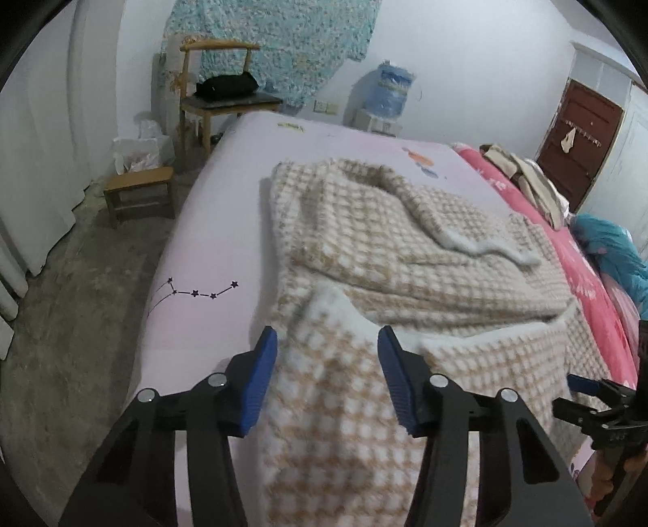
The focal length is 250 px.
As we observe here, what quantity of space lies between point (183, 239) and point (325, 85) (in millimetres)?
1693

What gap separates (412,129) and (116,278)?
1.950 m

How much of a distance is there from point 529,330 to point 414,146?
1.760 feet

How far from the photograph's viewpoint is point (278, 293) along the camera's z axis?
15.0cm

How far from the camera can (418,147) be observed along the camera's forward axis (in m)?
0.550

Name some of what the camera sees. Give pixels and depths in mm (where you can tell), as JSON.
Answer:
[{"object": "low stool", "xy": [140, 178], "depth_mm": 700}, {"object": "wooden chair", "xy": [233, 101], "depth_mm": 806}, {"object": "pink bed sheet", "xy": [219, 243], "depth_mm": 191}, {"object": "red blanket", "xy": [587, 276]}, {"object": "tan-and-white checked sweater", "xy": [405, 251], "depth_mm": 192}, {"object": "water bottle", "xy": [391, 91]}]

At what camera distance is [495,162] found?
1.783 feet

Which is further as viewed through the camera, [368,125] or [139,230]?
[368,125]

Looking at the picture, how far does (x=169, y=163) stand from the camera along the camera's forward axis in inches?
43.65

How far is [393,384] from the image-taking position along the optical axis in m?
0.091

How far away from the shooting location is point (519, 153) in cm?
176.6

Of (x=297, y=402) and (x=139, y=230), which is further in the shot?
(x=139, y=230)

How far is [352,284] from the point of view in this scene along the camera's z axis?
16.4cm

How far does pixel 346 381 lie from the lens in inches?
4.93

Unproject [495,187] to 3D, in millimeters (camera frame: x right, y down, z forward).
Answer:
(431, -213, 492)

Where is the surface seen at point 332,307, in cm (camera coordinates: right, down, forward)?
(0.5, 2.0, 14.0)

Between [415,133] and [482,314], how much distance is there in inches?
72.41

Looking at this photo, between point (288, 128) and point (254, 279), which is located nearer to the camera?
point (254, 279)
